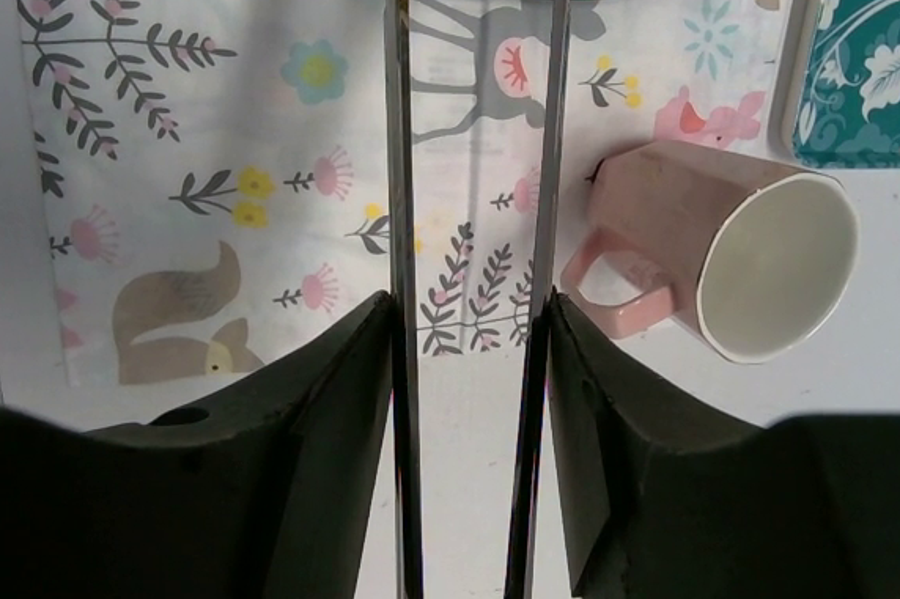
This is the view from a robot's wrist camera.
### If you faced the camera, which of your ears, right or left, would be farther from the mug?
right

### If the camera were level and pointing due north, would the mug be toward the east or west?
east

